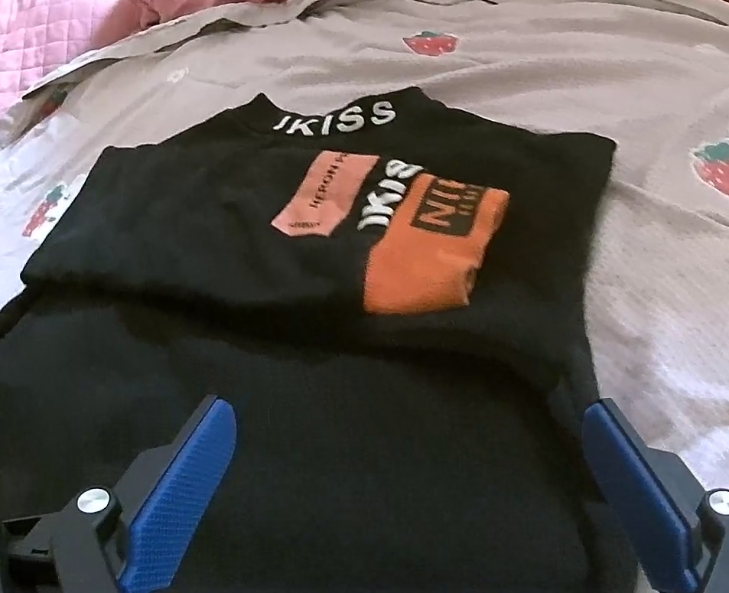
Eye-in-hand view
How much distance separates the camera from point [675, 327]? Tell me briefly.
In camera coordinates, point [675, 327] has a depth of 178mm.
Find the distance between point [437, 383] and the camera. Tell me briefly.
Point [437, 383] lies at roughly 188mm from the camera.
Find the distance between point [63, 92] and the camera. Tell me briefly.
The range from the camera to point [63, 92] is 560mm.
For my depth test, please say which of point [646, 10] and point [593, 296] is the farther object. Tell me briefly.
Of point [646, 10] and point [593, 296], the more distant from the viewpoint is point [646, 10].
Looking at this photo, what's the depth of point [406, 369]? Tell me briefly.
The range from the camera to point [406, 369] is 196mm.
